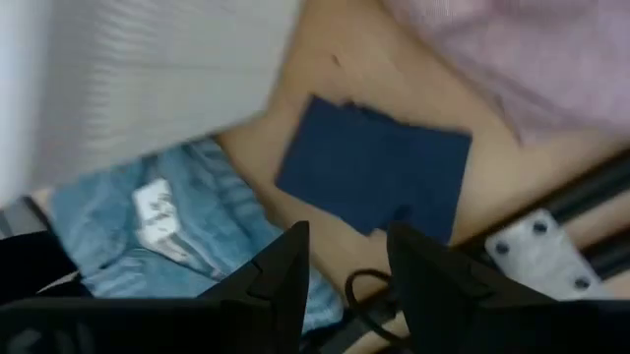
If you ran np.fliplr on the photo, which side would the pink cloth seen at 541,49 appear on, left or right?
left
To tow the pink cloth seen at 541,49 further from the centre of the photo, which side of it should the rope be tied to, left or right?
right
